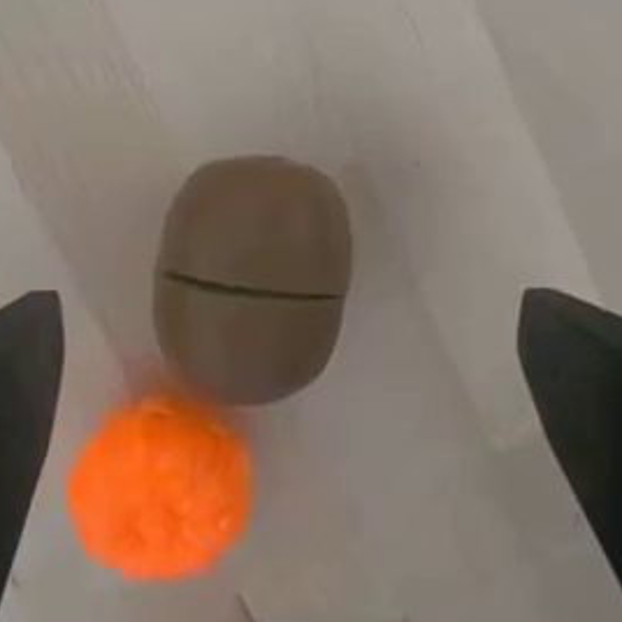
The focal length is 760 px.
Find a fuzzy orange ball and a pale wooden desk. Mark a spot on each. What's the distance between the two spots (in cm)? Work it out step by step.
Fuzzy orange ball: at (161, 483), depth ~ 20.2 cm
Pale wooden desk: at (583, 66), depth ~ 20.8 cm
Gap across the image ~ 16.2 cm
Depth gap = 20.8 - 20.2 = 0.6 cm
Distance = sqrt(gap across the image**2 + depth gap**2) = sqrt(16.2**2 + 0.6**2) = 16.2 cm
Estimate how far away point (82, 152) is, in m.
0.22
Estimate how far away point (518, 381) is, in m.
0.22
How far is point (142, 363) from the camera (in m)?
0.23
